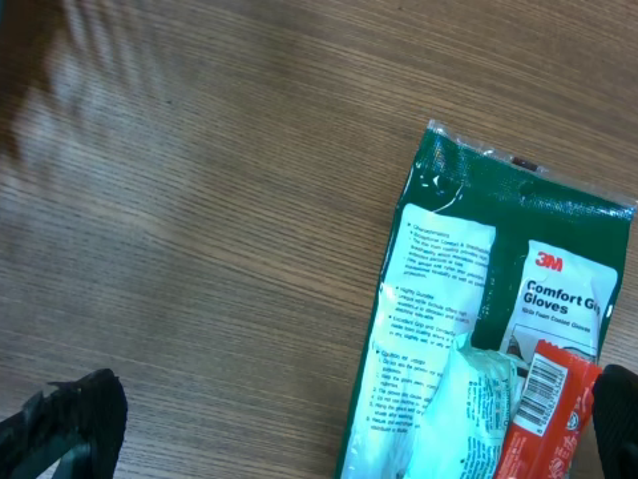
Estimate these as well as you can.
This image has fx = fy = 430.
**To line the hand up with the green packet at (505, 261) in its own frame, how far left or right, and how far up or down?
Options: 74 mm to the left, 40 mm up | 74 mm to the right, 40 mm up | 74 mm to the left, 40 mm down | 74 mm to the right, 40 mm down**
74 mm to the right, 40 mm down

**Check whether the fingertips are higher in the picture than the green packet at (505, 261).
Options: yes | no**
no

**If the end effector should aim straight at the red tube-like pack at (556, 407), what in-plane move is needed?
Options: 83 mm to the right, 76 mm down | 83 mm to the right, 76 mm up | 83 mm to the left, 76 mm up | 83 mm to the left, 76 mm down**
83 mm to the right, 76 mm down

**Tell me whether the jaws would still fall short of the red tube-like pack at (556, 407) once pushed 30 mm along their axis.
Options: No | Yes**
Yes

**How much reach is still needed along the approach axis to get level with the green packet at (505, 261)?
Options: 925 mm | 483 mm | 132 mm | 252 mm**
132 mm

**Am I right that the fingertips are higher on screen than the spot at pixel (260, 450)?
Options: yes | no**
yes

